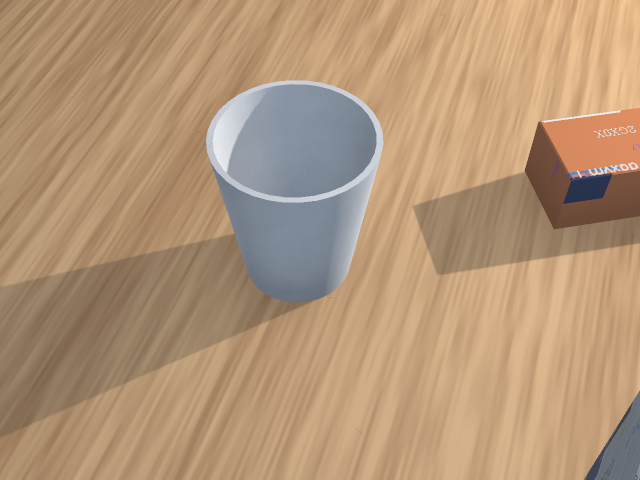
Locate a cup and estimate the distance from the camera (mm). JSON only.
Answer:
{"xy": [295, 161], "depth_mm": 423}

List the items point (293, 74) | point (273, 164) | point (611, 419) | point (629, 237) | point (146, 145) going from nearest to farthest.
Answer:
point (611, 419)
point (273, 164)
point (629, 237)
point (146, 145)
point (293, 74)

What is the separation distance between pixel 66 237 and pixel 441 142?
0.749ft

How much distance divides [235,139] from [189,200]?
83 mm

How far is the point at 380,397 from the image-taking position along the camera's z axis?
1.262 feet

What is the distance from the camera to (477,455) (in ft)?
1.20

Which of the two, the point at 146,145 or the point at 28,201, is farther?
the point at 146,145

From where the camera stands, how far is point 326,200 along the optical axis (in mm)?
345

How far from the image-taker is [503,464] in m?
0.36

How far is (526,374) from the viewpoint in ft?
1.29

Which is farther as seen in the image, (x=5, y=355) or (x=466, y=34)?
(x=466, y=34)

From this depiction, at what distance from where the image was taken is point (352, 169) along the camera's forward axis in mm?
406

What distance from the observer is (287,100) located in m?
0.40

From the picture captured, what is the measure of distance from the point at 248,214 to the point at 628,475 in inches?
9.10

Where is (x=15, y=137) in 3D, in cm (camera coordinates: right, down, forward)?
(-18.8, -6.3, 49.8)

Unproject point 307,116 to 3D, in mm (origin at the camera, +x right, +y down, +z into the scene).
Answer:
(-6, -62, 404)

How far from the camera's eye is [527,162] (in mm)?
474

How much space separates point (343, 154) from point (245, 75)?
157 millimetres
